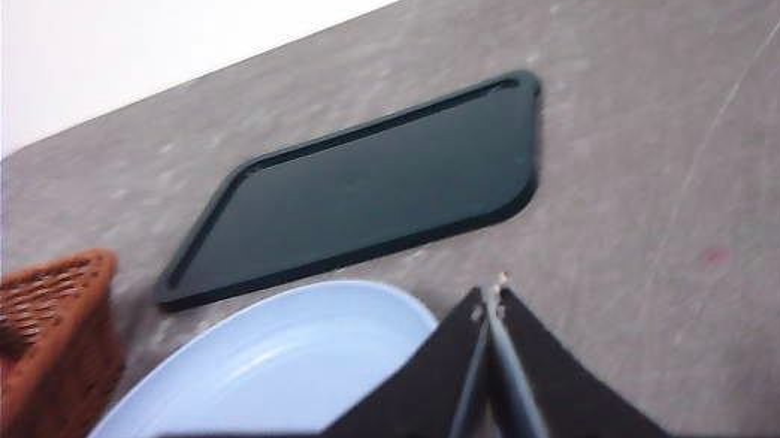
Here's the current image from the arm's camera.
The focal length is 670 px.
The approach-axis offset between the TCP and the plate near [284, 366] is 7.2 inches.
The off-center distance of the plate near [284, 366] from the gripper centerline is 4.1 inches to the left.
From the hand camera's perspective, the plate near [284, 366] is offset from the gripper centerline by 5.7 inches down.
